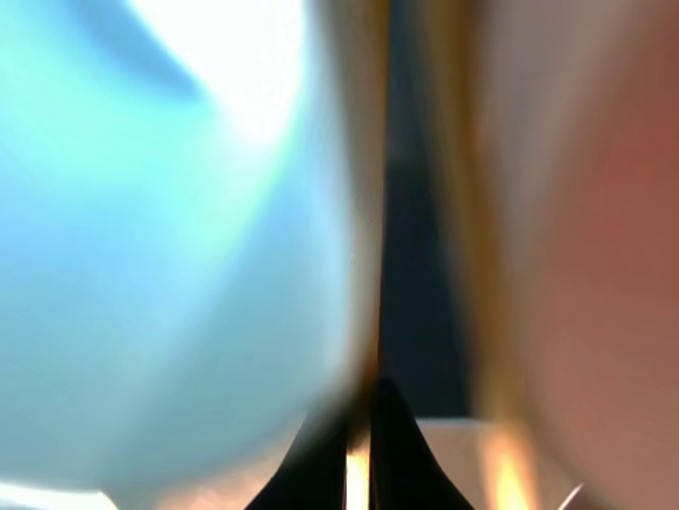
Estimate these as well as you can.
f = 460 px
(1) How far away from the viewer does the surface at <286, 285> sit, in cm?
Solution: 14 centimeters
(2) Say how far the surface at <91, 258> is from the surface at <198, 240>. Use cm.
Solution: 3 centimeters
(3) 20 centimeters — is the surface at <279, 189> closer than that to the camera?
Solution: Yes
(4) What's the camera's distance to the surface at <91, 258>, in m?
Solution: 0.14 meters
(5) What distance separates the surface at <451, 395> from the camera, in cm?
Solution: 14 centimeters
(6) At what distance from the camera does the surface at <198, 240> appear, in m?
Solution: 0.13 meters
